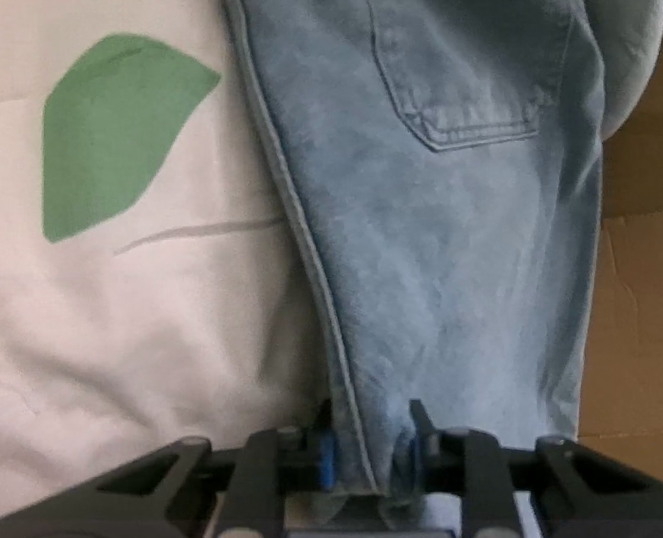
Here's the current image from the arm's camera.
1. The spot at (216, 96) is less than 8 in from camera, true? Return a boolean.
True
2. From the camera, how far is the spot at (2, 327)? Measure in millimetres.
About 96 mm.
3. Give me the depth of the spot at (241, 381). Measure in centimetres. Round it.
I'd say 15 cm.
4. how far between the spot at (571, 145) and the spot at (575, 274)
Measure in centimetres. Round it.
My estimate is 11 cm.
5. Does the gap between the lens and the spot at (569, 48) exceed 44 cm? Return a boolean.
False
